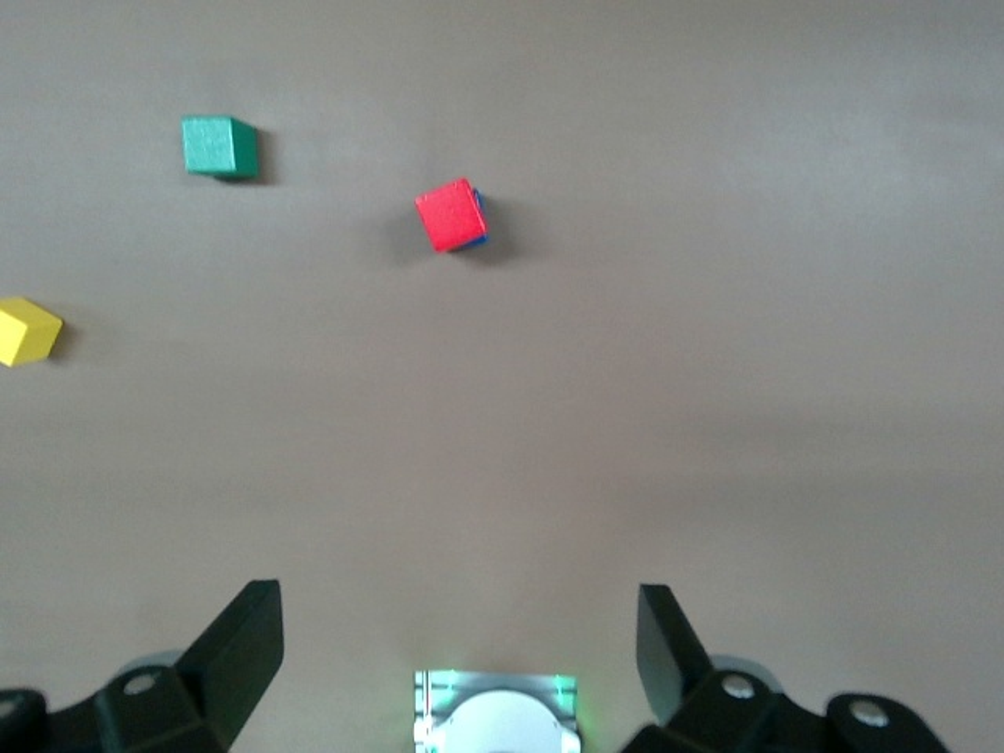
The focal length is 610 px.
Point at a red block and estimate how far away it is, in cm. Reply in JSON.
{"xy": [451, 215], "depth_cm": 53.3}
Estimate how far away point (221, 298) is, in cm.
64.2
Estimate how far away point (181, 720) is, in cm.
9.9
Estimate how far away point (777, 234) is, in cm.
61.3
